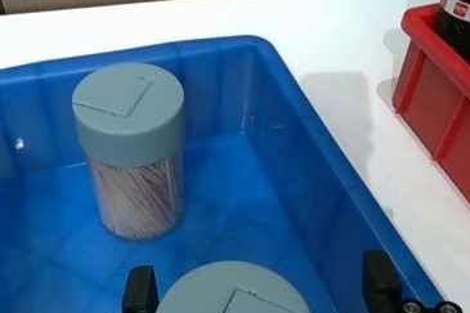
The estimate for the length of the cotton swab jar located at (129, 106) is 3 inches.
